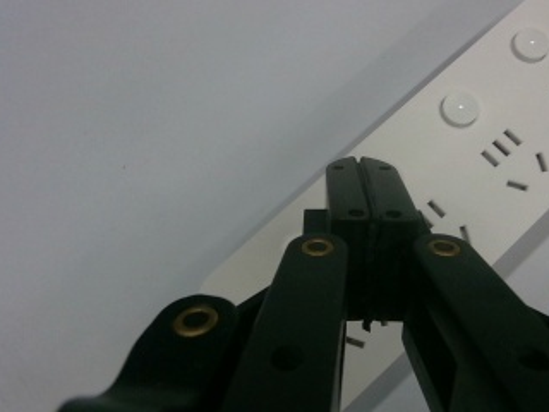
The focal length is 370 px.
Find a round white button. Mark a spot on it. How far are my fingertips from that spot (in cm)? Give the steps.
Where the fingertips would meet: pixel (364, 212), depth ~ 11.2 cm
Round white button: pixel (532, 45), depth ~ 15.1 cm
Forward = object depth - fingertip depth = 15.1 - 11.2 = 3.9 cm
Right of the fingertips ~ 7.3 cm
Down from the fingertips ~ -6.8 cm
Distance = sqrt(forward**2 + right**2 + down**2) = sqrt(3.9**2 + 7.3**2 + (-6.8)**2) = 10.7 cm
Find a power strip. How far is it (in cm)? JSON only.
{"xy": [491, 141], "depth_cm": 14.4}
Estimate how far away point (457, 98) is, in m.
0.146
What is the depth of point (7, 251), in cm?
17.7
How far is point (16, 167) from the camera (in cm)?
18.7
